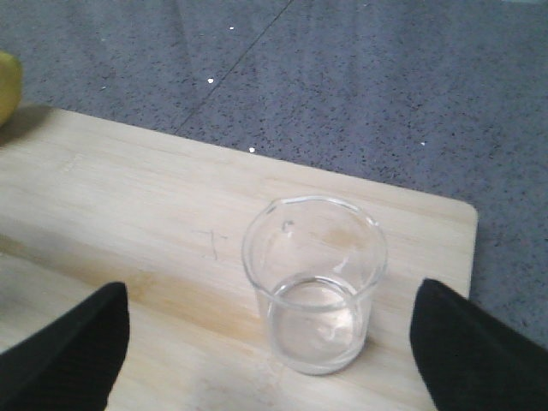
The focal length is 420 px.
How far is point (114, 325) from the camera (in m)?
0.10
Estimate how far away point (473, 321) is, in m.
0.09
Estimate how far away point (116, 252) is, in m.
0.22
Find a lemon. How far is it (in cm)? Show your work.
Location: (10, 64)
Edges: (11, 55), (11, 115)
Size in pixels = 115 - 55 = 60 px
True size ≈ 3.9 cm
Depth = focal length * true size / size in pixels = 420 * 3.9 / 60 = 27.3 cm
